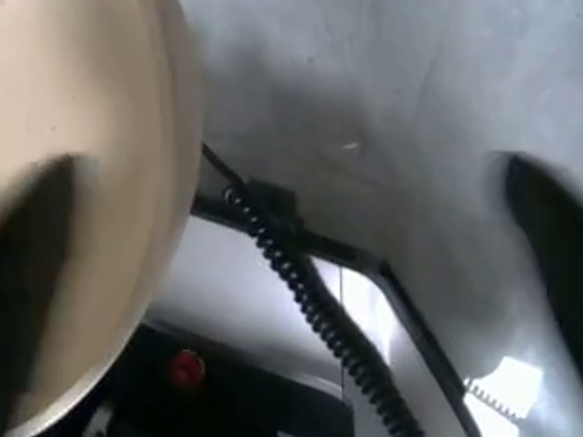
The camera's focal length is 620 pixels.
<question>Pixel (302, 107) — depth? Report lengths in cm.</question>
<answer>About 68.4 cm.</answer>
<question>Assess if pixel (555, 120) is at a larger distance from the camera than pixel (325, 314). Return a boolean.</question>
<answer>True</answer>
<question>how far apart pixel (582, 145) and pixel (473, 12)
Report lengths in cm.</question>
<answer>roughly 17.6 cm</answer>
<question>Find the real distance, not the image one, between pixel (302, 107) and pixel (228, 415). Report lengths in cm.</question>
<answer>Around 33.3 cm, point to point.</answer>
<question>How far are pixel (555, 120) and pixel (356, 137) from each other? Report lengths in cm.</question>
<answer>Roughly 20.4 cm.</answer>
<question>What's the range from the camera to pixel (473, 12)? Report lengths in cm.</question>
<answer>Close to 64.0 cm.</answer>
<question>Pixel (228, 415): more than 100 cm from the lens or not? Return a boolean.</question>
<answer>False</answer>
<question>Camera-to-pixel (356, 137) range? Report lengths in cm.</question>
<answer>68.3 cm or so.</answer>
